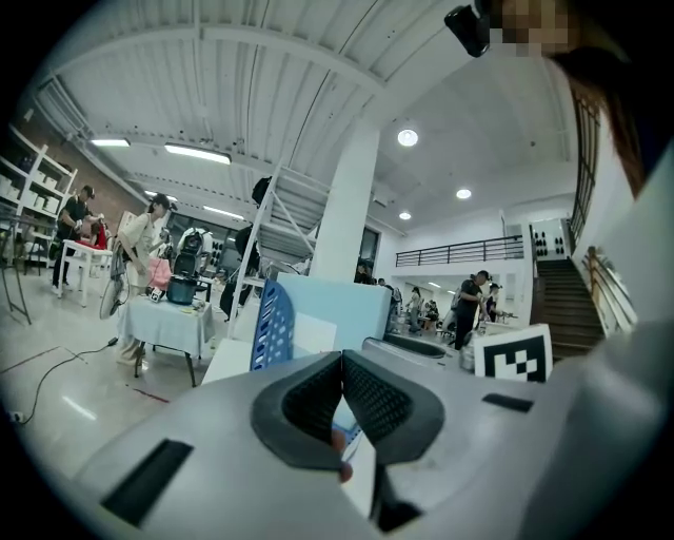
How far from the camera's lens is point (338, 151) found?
191.8cm

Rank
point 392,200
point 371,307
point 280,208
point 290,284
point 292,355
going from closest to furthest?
point 371,307
point 292,355
point 290,284
point 280,208
point 392,200

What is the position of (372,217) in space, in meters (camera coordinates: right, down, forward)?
(1.713, -2.878, 8.022)

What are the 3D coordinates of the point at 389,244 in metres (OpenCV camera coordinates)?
(2.623, -1.502, 8.158)

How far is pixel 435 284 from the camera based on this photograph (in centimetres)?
674.4

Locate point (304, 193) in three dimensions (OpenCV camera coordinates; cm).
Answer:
(-32.1, -72.9, 136.1)

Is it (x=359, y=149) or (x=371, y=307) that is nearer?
(x=371, y=307)

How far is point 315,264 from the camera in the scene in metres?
1.062

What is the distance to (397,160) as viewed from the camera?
4.878 m

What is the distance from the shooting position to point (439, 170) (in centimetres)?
463.8

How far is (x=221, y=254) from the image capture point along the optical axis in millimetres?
4923

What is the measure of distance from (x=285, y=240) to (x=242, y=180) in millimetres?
2736

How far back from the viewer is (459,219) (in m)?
5.795

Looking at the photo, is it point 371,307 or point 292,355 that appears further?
point 292,355

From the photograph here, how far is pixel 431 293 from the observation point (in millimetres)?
6708

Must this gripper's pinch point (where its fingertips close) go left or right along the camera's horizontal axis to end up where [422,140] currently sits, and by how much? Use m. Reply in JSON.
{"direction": "right", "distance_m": 2.588}

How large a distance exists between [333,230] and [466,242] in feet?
22.161

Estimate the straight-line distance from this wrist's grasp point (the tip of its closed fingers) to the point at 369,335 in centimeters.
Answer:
10.0

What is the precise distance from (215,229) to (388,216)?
25.847 ft

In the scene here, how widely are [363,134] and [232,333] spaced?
6.368 feet

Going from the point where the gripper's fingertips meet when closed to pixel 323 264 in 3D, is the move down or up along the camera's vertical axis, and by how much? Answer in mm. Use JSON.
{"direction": "up", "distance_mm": 105}

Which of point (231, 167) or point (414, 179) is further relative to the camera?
point (414, 179)

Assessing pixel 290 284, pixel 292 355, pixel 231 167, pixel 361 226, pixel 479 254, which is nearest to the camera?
pixel 292 355

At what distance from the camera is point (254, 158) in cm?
216.5

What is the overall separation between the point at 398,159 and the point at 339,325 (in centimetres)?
651.9

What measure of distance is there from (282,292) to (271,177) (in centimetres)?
121.5

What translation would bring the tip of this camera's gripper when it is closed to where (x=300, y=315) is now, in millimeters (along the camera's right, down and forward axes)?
(-77, 24, 162)
